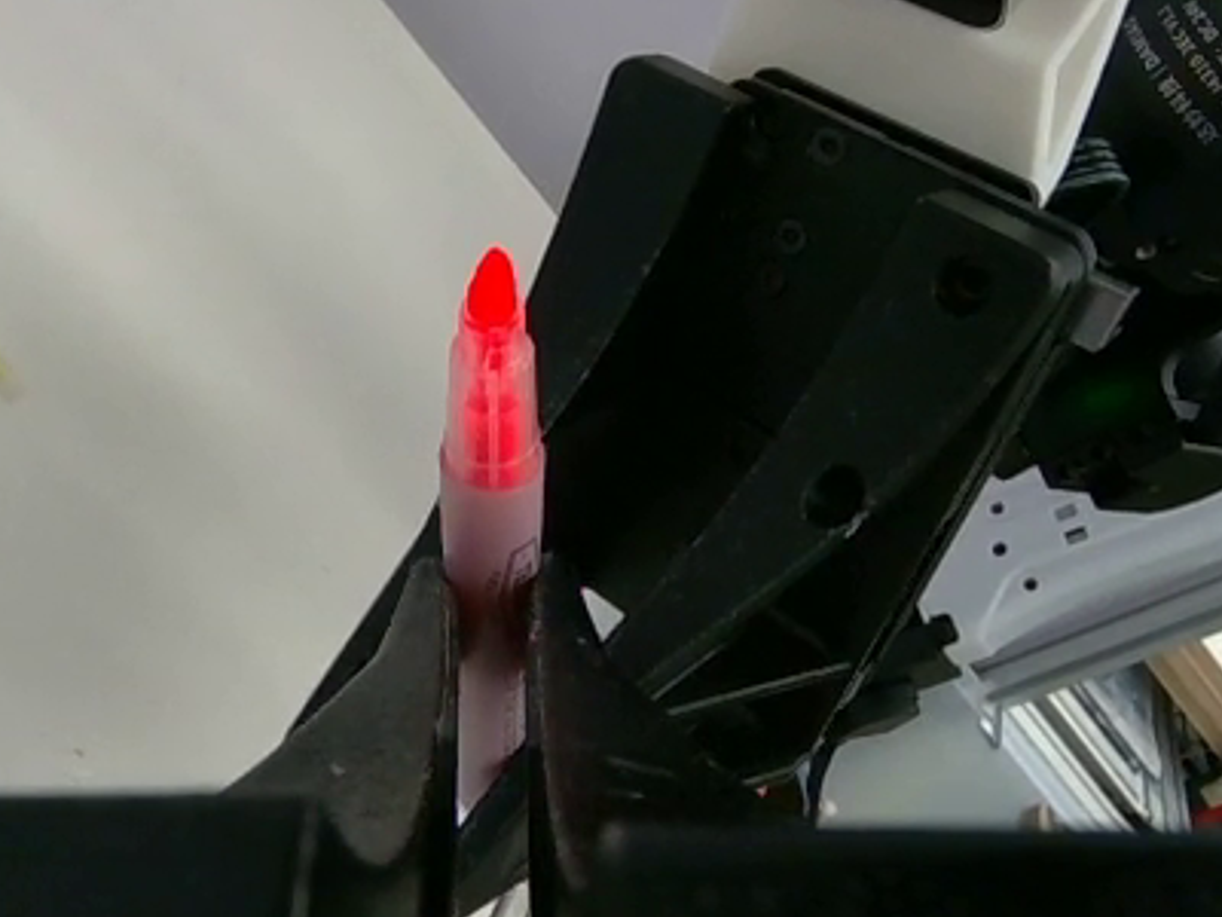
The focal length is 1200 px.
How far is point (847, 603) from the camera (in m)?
0.190
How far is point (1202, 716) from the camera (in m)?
1.085
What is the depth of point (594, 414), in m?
0.194
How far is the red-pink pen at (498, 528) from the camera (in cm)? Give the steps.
Real span ≈ 1.0 cm
Edges: (444, 528), (542, 528)
Span in the image = 542 - 444 = 98 px
Distance from the camera = focal length * real span / span in the image = 1200 * 1.0 / 98 = 12.2 cm
